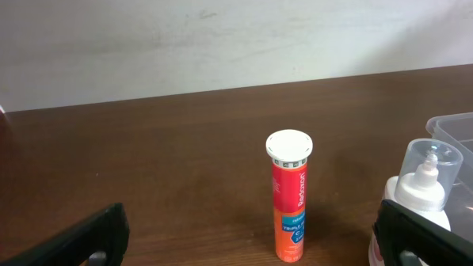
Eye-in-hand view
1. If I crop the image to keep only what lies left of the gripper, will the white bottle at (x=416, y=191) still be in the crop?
No
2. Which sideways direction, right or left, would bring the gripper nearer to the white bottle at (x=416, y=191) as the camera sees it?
Right
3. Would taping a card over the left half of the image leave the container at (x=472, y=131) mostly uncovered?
Yes
